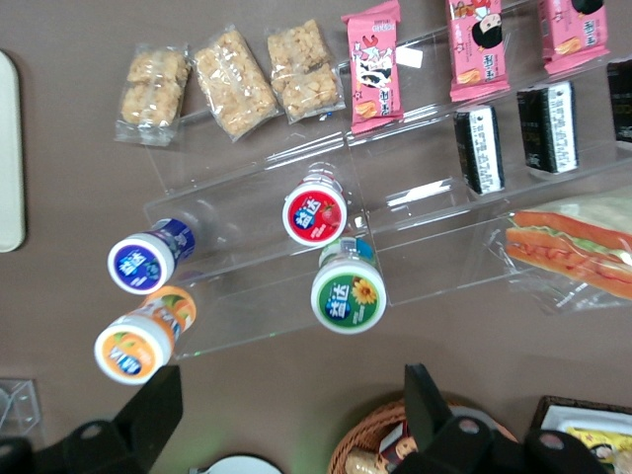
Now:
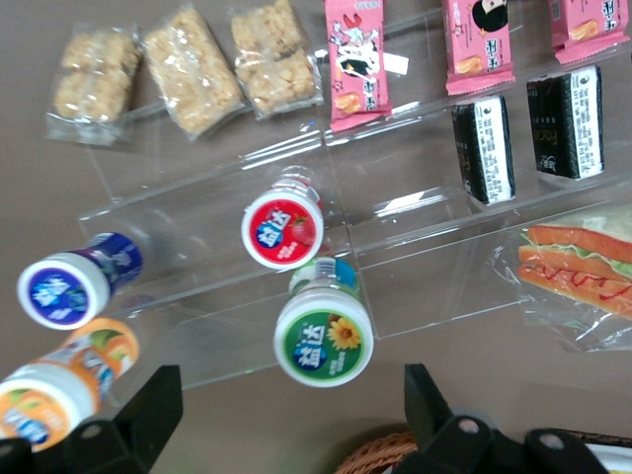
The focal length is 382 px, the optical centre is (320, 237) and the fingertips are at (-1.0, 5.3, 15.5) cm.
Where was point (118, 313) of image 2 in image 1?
[178, 283]
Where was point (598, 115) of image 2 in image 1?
[573, 120]
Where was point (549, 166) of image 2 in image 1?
[534, 162]
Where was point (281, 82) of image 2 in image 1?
[310, 92]
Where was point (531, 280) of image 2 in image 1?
[516, 256]
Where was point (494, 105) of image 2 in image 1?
[485, 113]
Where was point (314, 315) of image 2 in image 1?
[341, 277]
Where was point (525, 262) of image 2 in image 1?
[512, 241]
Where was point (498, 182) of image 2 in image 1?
[489, 176]
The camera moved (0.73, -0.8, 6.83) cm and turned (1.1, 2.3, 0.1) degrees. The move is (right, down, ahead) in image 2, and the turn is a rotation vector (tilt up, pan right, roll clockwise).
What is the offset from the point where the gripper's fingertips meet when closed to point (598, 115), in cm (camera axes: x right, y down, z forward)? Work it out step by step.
Same point in image 1: (573, 120)
Lens distortion: small
Without the rotation = (573, 120) rotated by (-1.1, -2.3, -0.1) degrees = (550, 130)
Parallax in x = 550 - 598 = -48 px
Pixels from centre = 550 - 320 = 230 px
Depth = (focal length * move right - pixels from centre * move ahead) / parallax = (382 * 0.73 - 230 * 6.83) / (-48) = (278.86 - 1570.9) / (-48) = -1292.04 / (-48) = 26.9 cm
Right of the camera: about 19.9 cm
Down from the camera: about -8.8 cm
Offset = (right, down, depth) - fingertips = (19.9, -8.8, 26.9) - (-1.0, 5.3, 15.5) = (20.9, -14.1, 11.4) cm
Would closing now pinch that exact spot? no
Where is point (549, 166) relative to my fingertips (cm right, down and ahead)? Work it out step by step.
Same point in image 1: (534, 162)
Lens distortion: small
Without the rotation = (534, 162) rotated by (-1.1, -2.3, -0.1) degrees = (513, 171)
Parallax in x = 513 - 549 = -36 px
Pixels from centre = 513 - 320 = 193 px
Depth = (focal length * move right - pixels from centre * move ahead) / parallax = (382 * 0.73 - 193 * 6.83) / (-36) = (278.86 - 1318.19) / (-36) = -1039.33 / (-36) = 28.9 cm
Right of the camera: about 17.5 cm
Down from the camera: about -5.5 cm
Offset = (right, down, depth) - fingertips = (17.5, -5.5, 28.9) - (-1.0, 5.3, 15.5) = (18.5, -10.8, 13.4) cm
Would closing now pinch that exact spot? no
